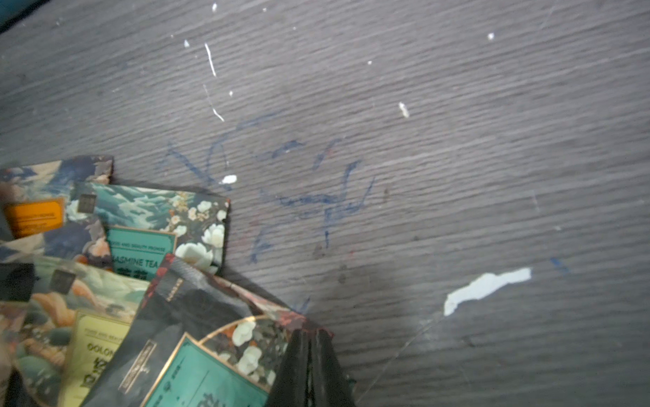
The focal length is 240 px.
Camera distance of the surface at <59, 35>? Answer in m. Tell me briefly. The surface at <59, 35> has a depth from the camera of 0.123 m.
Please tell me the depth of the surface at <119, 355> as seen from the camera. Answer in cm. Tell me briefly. The distance from the camera to the surface at <119, 355> is 8.2 cm.
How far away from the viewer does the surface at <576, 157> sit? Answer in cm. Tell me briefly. The range from the camera to the surface at <576, 157> is 8.9 cm.
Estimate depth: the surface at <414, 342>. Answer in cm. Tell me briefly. The z-distance from the camera to the surface at <414, 342> is 9.1 cm.
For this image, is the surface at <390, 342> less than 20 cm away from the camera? yes
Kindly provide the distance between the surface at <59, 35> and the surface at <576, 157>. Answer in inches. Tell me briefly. Between the surface at <59, 35> and the surface at <576, 157>, the distance is 9.7 in.
